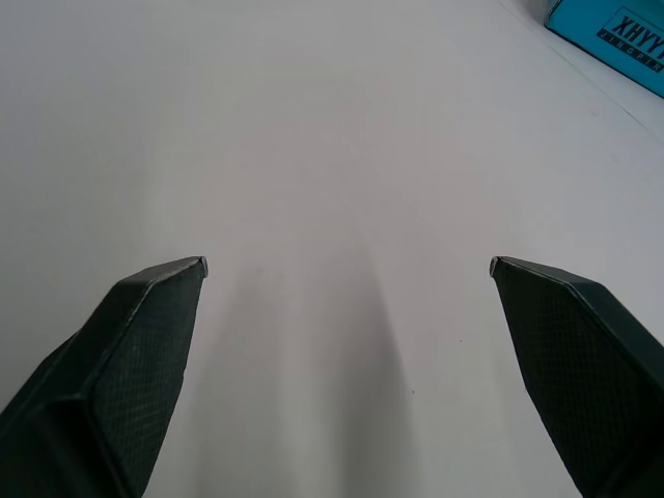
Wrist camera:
Measured from the camera, the closer of pixel (598, 334) and pixel (256, 315) is pixel (598, 334).
Of the pair pixel (155, 411) and pixel (226, 443), the one farther out is pixel (226, 443).
In this image, the depth of pixel (365, 474) is roughly 113 millimetres.
